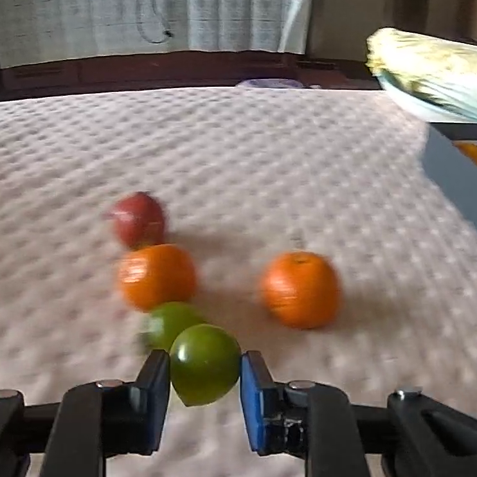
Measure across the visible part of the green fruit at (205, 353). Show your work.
Actual size: about 2.6 cm
Edge pixels: (205, 324), (205, 404)
Size in pixels = 404 - 324 = 80 px
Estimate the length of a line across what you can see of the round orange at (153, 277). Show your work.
Actual size: about 3.9 cm
Edge pixels: (117, 287), (194, 266)
Size in pixels = sqrt((194 - 117)^2 + (287 - 266)^2) = 80 px
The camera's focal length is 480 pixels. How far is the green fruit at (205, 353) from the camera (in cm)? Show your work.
Depth = focal length * actual size / size in pixels = 480 * 2.6 / 80 = 15.6 cm
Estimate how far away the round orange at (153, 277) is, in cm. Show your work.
Depth = focal length * actual size / size in pixels = 480 * 3.9 / 80 = 23.4 cm
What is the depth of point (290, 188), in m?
0.343
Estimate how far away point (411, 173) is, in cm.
36.5
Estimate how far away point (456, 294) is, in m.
0.250
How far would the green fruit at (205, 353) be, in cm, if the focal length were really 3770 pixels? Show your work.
Depth = focal length * actual size / size in pixels = 3770 * 2.6 / 80 = 122.5 cm
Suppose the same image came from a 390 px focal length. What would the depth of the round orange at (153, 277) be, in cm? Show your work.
Depth = focal length * actual size / size in pixels = 390 * 3.9 / 80 = 19.0 cm
